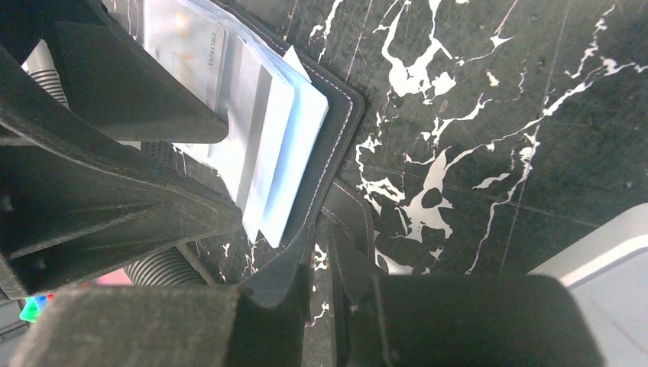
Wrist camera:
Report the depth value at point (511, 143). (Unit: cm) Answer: Its depth is about 10.2 cm.
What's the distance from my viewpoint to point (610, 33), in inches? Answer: Roughly 3.1 in.
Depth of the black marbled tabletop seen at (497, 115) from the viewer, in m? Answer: The black marbled tabletop seen at (497, 115) sits about 0.102 m away.
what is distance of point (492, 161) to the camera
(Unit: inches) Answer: Approximately 4.2 in.
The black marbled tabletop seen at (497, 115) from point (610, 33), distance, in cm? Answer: I'd say 3.1 cm.
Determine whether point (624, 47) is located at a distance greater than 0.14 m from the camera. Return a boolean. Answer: False
